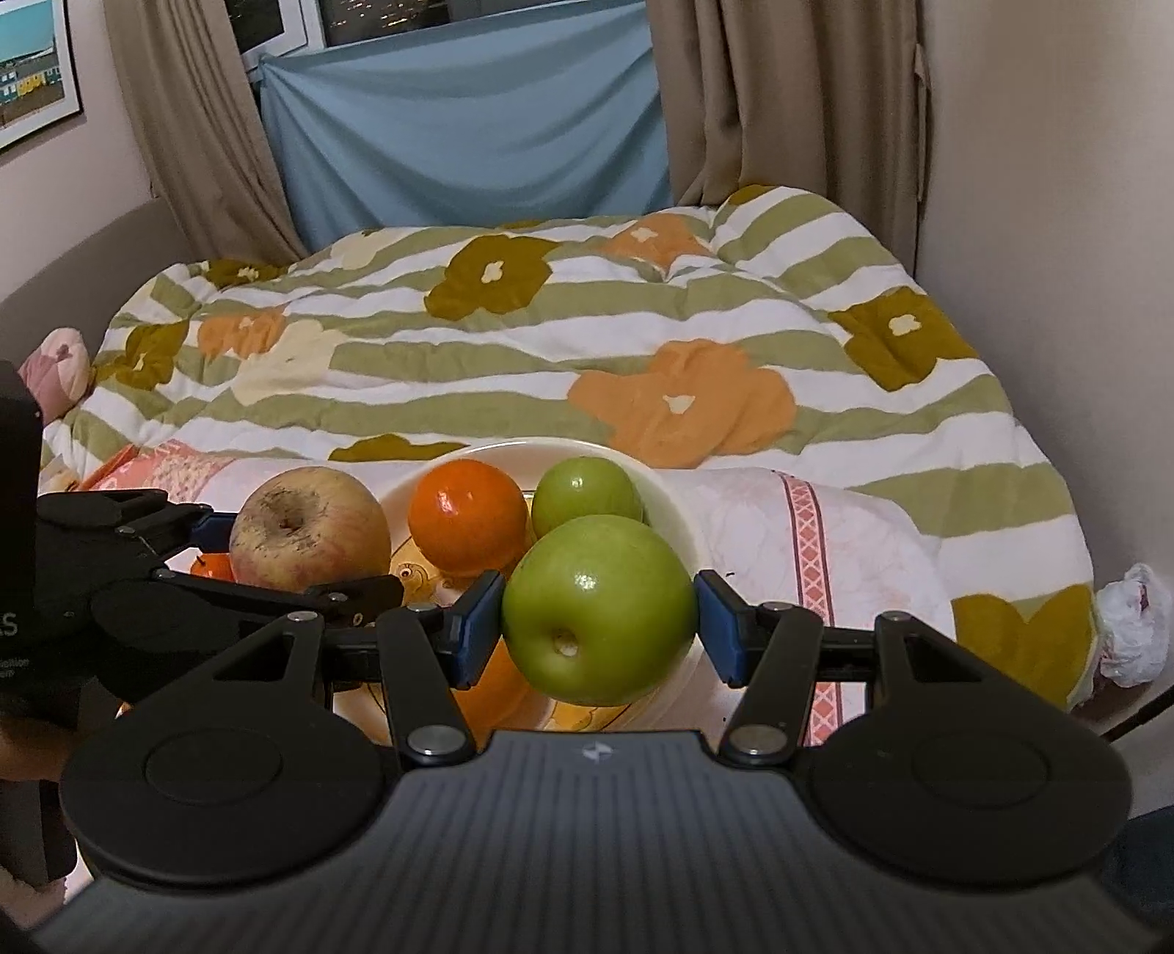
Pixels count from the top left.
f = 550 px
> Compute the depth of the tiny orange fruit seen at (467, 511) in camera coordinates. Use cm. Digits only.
26.1
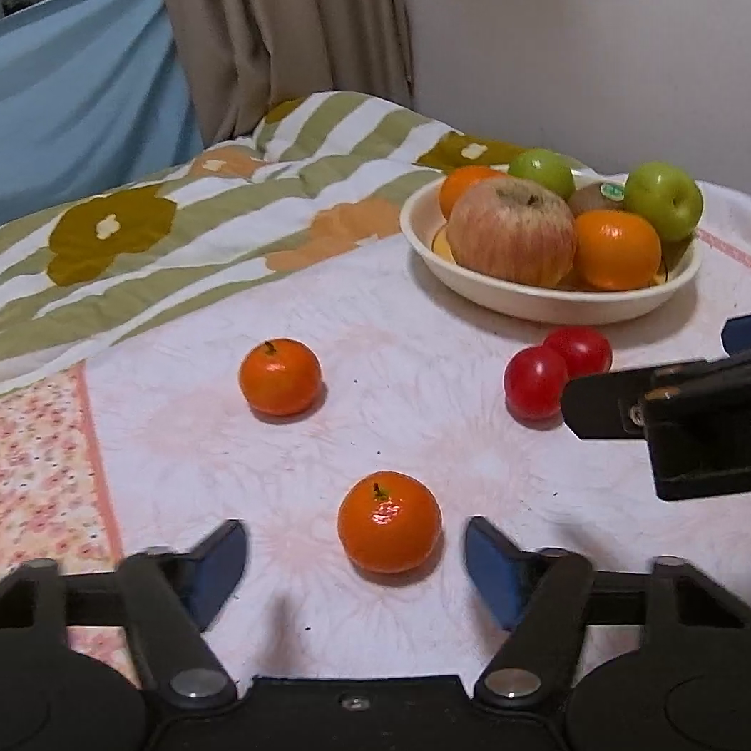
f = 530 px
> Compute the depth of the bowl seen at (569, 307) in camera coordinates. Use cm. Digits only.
25.1
